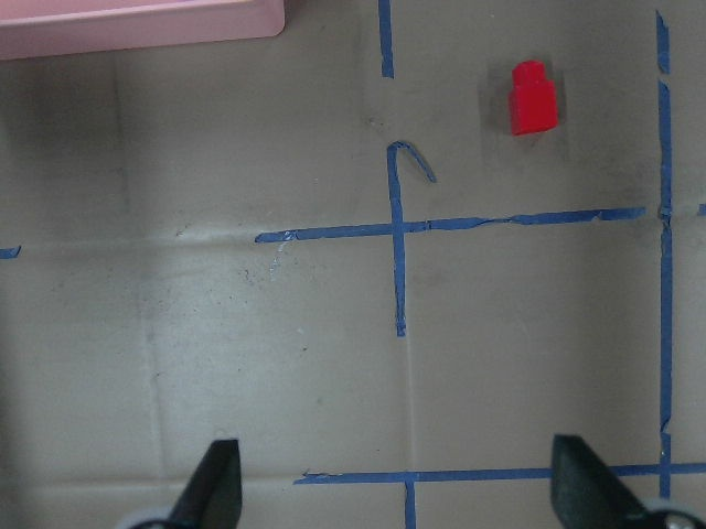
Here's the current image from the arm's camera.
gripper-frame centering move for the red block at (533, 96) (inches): 5.3 to the right; 6.6 up
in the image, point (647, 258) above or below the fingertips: above
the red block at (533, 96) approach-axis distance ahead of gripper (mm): 284
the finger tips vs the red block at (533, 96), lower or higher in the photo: lower
